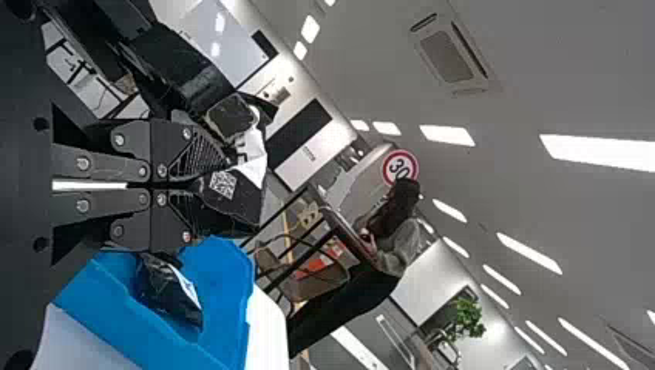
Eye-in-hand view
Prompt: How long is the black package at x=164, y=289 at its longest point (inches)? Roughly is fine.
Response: I'd guess 4 in.

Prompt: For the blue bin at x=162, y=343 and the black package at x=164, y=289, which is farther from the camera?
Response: The black package is further.

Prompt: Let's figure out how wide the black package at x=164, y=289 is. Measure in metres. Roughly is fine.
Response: 0.06 m wide.

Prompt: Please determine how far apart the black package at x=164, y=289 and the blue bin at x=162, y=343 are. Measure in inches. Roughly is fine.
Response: Estimated: 4 in.

